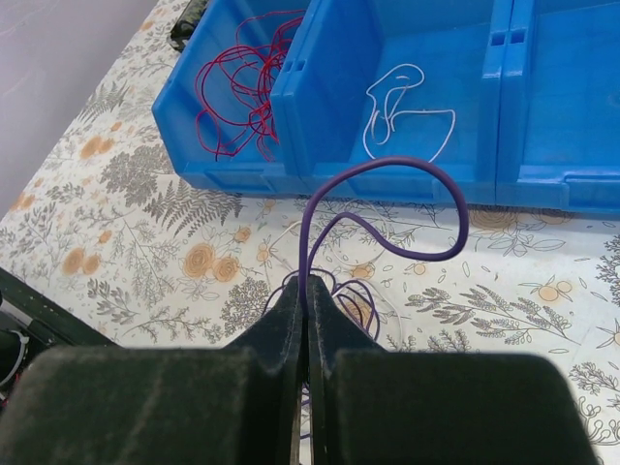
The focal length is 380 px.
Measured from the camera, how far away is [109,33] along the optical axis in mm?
769

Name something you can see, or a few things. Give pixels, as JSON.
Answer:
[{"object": "white cable", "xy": [407, 111]}, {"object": "purple cable", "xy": [387, 162]}]

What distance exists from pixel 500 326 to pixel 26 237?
0.653m

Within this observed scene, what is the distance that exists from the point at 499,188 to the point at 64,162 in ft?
2.196

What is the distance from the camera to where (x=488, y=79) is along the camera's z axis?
0.726 ft

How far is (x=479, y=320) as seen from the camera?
26.9cm

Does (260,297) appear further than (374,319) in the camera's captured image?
Yes

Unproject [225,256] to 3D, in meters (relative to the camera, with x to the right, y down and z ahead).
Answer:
(-0.088, 0.020, 0.394)

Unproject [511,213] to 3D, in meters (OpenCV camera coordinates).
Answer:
(0.155, -0.018, 0.293)

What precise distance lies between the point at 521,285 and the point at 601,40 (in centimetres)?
23.3

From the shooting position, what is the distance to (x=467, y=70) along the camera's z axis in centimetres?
36.8

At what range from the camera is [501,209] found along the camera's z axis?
11.71 inches

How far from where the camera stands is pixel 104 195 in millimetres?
540

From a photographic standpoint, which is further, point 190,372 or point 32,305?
point 32,305

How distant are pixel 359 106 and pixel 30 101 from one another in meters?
0.638

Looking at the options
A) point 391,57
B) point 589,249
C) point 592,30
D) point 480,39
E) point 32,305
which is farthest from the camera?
point 32,305

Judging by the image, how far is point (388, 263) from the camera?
0.316m

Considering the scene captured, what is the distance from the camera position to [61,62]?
2.327 feet
